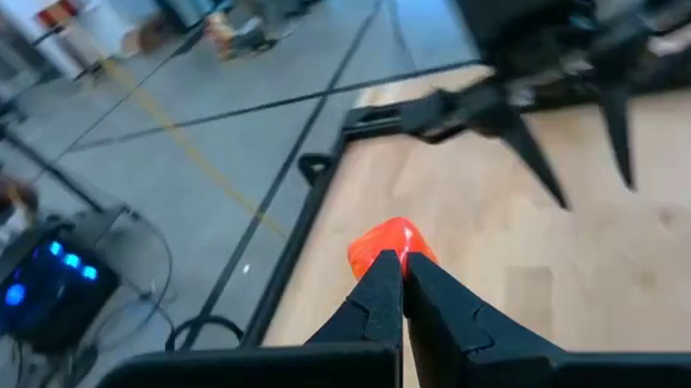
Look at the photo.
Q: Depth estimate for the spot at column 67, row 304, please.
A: approximately 2.209 m
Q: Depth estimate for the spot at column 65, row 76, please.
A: approximately 6.269 m
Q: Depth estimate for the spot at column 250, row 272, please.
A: approximately 1.988 m
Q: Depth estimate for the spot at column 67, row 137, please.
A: approximately 4.990 m
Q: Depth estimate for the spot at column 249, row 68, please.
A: approximately 4.253 m
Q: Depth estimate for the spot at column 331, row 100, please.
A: approximately 2.956 m
